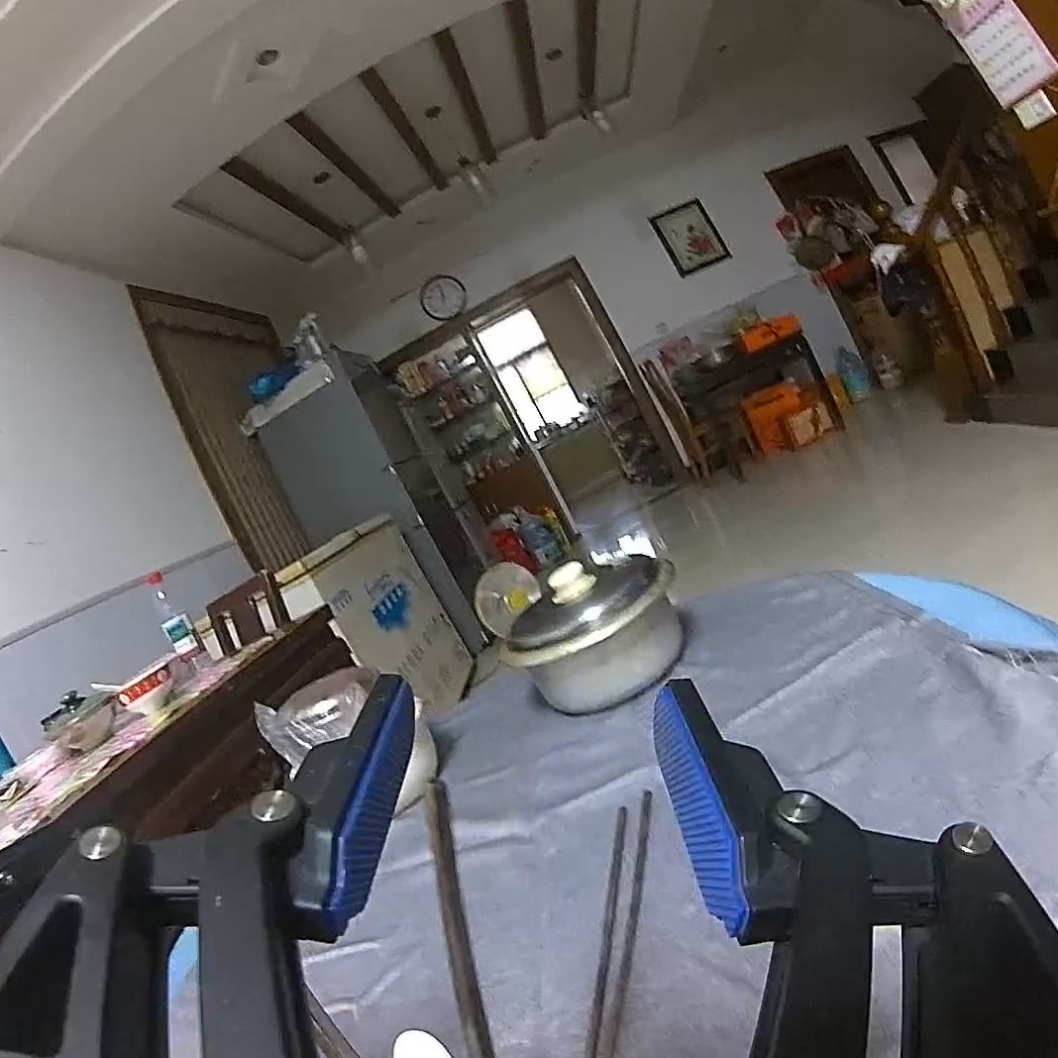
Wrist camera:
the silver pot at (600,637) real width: 20.2 cm
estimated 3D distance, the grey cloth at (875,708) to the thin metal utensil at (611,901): 24.0 cm
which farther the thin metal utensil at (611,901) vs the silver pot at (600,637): the silver pot
